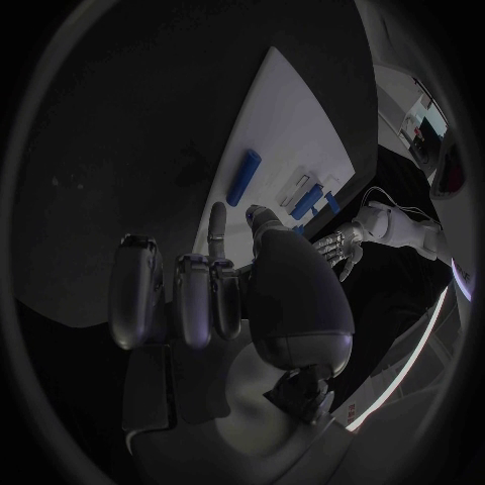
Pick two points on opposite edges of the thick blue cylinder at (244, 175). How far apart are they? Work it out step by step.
Real span ≈ 5.3 cm
Edge pixels: (231, 205), (255, 152)
Apparent span = sqrt((255 - 231)^2 + (205 - 152)^2) = 58 px
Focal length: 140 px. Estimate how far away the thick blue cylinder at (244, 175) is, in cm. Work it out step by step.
Depth = focal length * real span / apparent span = 140 * 5.3 / 58 = 12.8 cm
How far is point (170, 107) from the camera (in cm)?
6.8
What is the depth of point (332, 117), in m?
0.122
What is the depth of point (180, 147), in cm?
9.4
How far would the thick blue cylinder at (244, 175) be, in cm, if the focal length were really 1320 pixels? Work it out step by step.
Depth = focal length * real span / apparent span = 1320 * 5.3 / 58 = 120.6 cm
